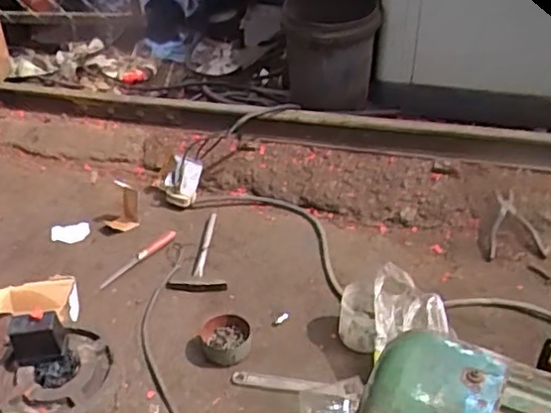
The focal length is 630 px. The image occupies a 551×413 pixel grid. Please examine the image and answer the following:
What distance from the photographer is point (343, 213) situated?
5.620ft

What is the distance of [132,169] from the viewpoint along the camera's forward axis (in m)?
1.825

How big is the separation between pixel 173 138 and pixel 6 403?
903mm

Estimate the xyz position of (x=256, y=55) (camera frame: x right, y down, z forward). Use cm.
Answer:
(-6.9, -55.0, 228.2)

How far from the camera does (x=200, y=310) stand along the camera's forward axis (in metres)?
1.436

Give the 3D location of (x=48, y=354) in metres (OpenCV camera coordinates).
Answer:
(-0.432, 0.282, 1.172)

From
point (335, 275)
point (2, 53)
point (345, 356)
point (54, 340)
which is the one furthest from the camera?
point (2, 53)

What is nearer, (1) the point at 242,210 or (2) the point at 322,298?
(2) the point at 322,298

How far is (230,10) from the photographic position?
249.8cm

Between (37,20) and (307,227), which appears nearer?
(307,227)

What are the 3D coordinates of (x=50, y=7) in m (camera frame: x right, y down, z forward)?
(-0.858, -0.759, 2.348)

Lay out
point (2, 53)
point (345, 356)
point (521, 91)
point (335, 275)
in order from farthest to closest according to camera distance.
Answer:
point (521, 91) > point (2, 53) > point (335, 275) > point (345, 356)

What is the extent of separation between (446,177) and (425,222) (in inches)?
6.20

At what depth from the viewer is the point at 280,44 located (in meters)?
2.215

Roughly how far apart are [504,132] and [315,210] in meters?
0.662

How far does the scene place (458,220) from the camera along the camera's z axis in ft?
5.523

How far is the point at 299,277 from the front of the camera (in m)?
1.562

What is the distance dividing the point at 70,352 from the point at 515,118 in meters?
1.951

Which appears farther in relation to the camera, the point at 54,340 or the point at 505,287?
the point at 505,287

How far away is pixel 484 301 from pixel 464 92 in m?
1.085

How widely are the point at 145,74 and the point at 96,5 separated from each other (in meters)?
0.460

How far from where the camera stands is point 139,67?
2.193 meters

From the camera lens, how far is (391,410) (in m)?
0.451
